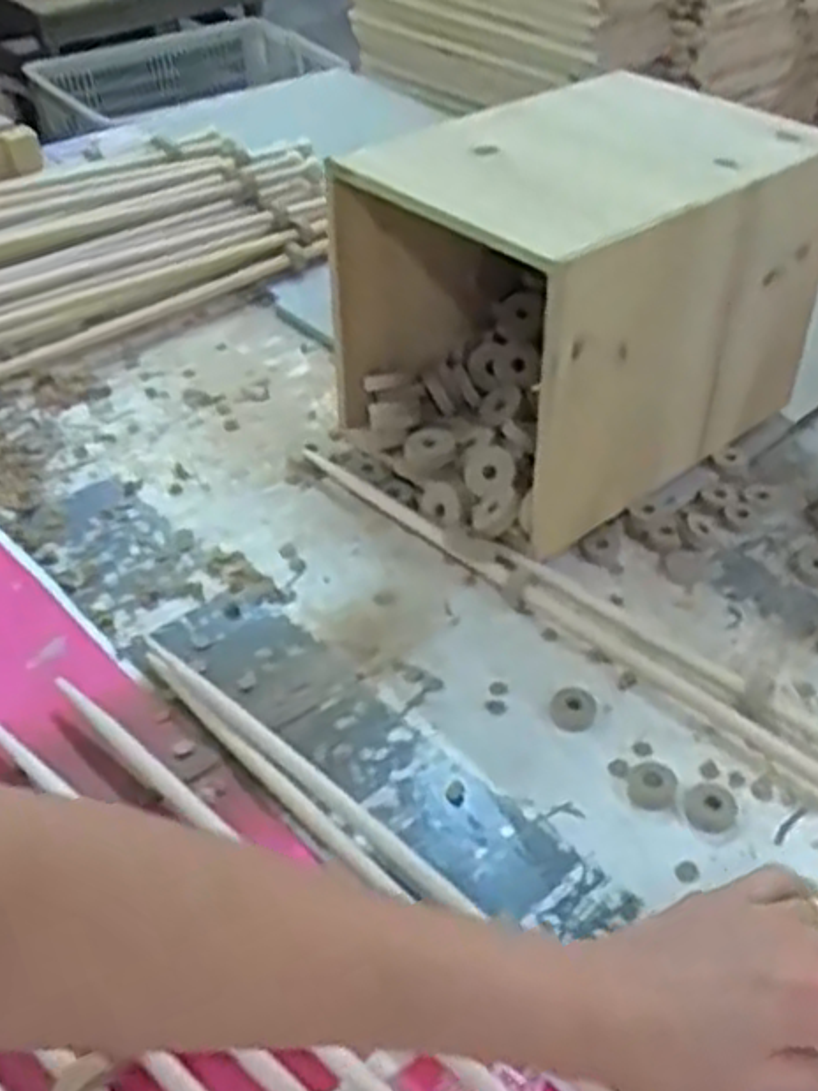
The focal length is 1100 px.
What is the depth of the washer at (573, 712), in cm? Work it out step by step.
Opposite edges: (548, 708), (596, 708)
True span ≈ 2.7 cm
Apparent span = 596 - 548 = 48 px
Distance from the camera = focal length * true span / apparent span = 1100 * 2.7 / 48 = 61.9 cm
